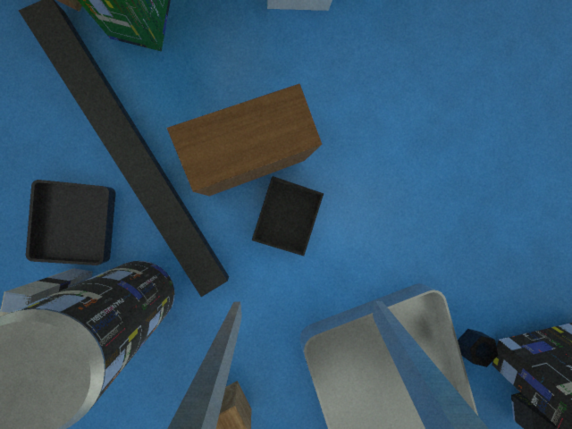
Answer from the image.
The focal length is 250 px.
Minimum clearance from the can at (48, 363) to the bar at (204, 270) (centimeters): 1.9
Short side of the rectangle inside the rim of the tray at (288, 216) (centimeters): 5.0
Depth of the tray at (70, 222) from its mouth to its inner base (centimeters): 0.9
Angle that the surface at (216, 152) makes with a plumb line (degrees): 90
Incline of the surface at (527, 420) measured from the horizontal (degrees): 90
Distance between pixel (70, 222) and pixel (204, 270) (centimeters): 13.1
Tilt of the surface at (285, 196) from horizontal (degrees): 0
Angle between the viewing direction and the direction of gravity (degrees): 8
